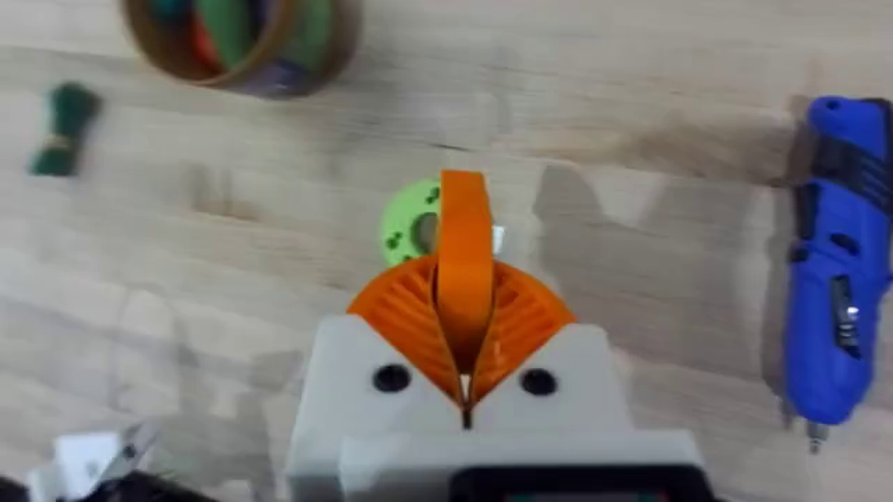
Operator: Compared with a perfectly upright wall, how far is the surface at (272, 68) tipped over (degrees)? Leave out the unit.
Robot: 5
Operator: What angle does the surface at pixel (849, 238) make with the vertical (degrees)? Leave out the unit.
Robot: 82
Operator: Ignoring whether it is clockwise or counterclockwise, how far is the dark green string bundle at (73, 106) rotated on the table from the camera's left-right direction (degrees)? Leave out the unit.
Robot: 68
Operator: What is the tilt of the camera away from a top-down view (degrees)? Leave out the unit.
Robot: 18
